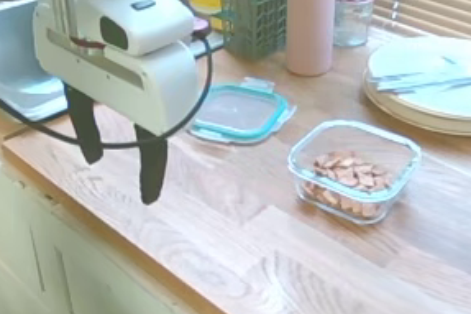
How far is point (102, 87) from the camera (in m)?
0.579
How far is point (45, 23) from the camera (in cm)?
60.5
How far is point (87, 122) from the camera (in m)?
0.645
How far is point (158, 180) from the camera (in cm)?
61.8
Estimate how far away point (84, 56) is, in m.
0.580
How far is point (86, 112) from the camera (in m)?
0.639
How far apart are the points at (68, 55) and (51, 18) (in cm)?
3.6
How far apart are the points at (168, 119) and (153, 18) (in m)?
0.083
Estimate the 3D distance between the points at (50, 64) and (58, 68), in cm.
1.4
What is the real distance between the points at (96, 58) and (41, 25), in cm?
7.9
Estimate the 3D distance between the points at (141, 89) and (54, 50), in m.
0.127
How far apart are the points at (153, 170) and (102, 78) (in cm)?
9.9
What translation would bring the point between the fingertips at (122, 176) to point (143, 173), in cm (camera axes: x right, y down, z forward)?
3.1, -0.9, -5.1
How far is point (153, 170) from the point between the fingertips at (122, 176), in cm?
6.5
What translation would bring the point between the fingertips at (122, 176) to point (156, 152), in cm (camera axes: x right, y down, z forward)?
4.5, -3.0, -6.0
